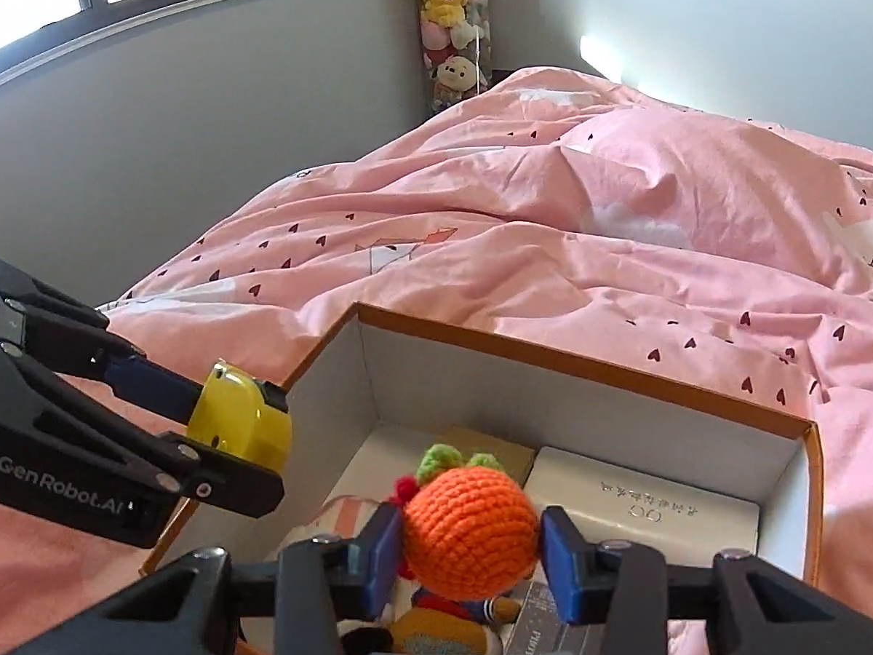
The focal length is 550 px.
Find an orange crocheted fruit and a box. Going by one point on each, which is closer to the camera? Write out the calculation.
Orange crocheted fruit: at (472, 524), depth ≈ 13.2 cm
Box: at (407, 373), depth ≈ 37.1 cm
Compare the depths: 13.2 < 37.1
Answer: orange crocheted fruit
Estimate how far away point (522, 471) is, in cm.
33.9
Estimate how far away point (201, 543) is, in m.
0.250
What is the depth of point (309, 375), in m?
0.317
